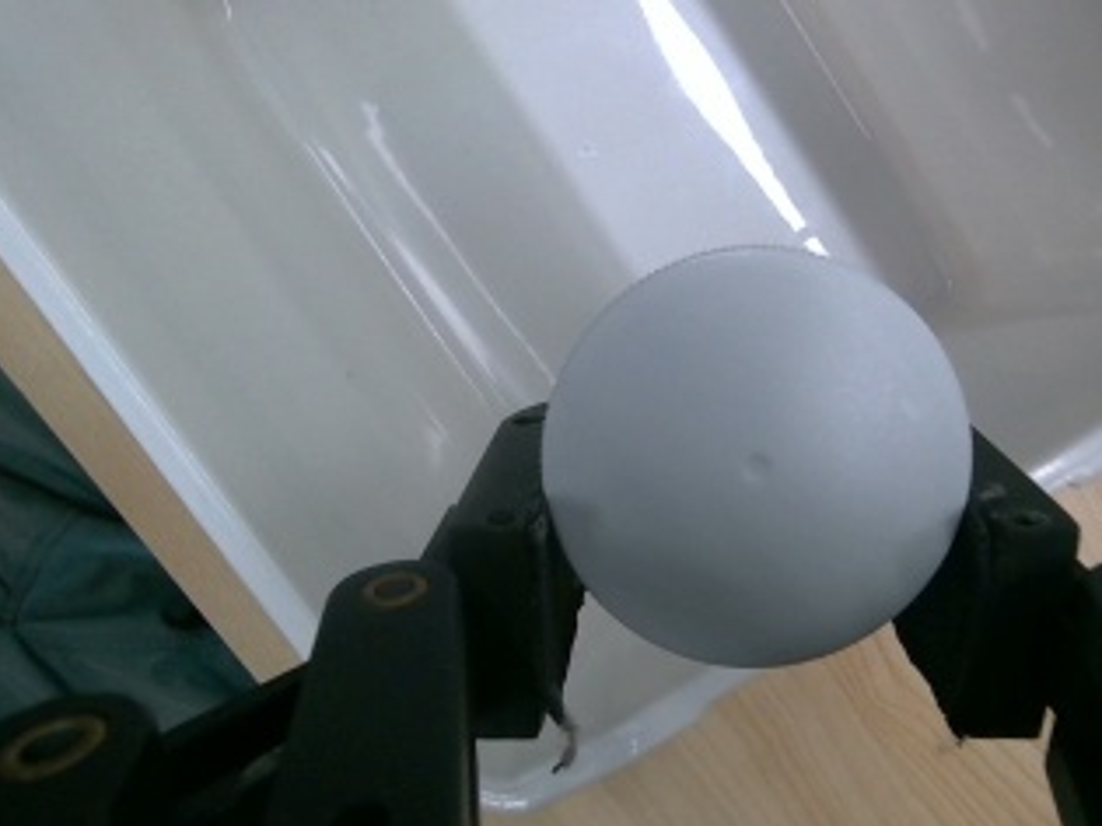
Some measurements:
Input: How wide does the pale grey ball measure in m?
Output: 0.043
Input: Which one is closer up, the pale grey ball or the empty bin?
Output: pale grey ball
